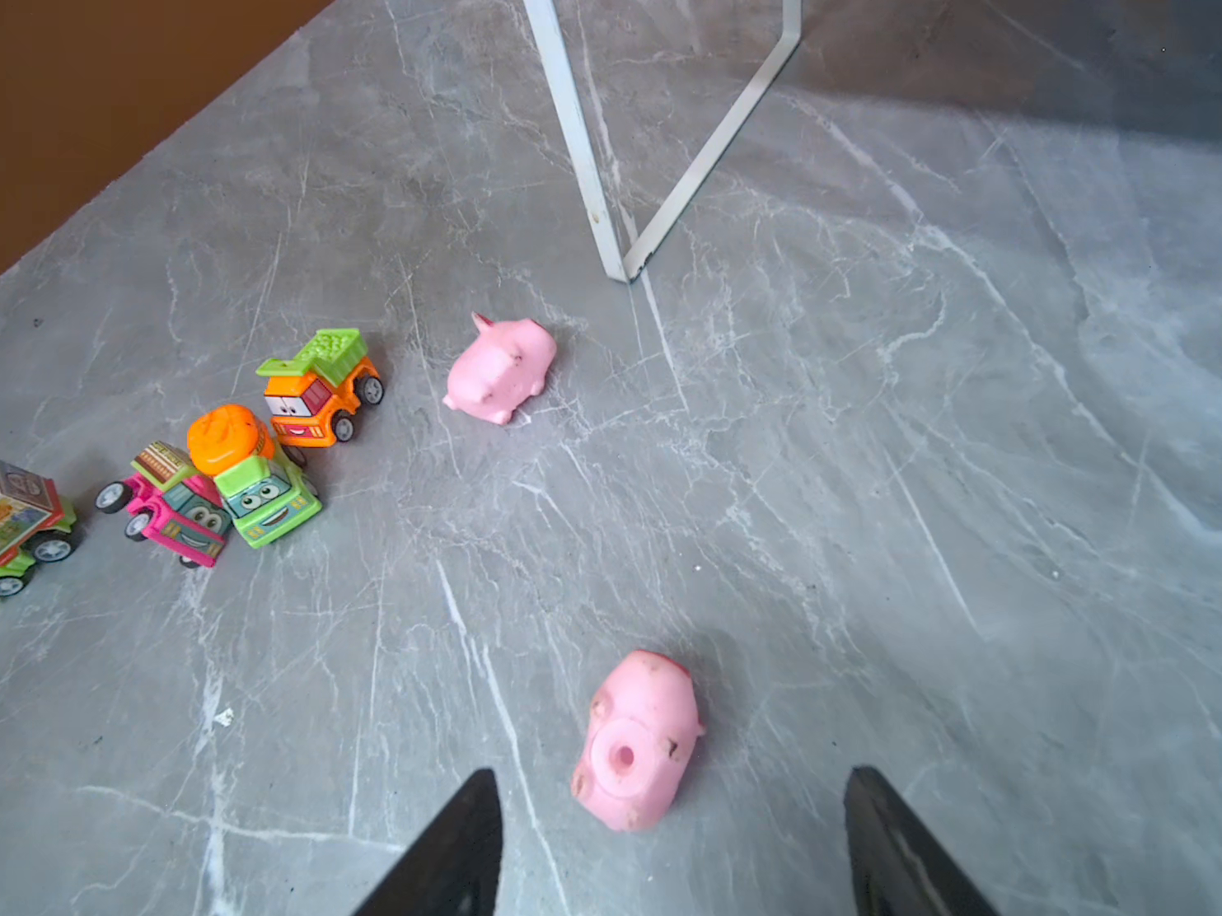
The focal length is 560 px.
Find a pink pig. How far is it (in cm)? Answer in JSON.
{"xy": [496, 376], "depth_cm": 22.4}
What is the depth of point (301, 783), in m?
0.190
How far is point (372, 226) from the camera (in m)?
0.329
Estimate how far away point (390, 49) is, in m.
0.432
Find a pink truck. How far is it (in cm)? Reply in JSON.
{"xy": [172, 502], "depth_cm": 22.4}
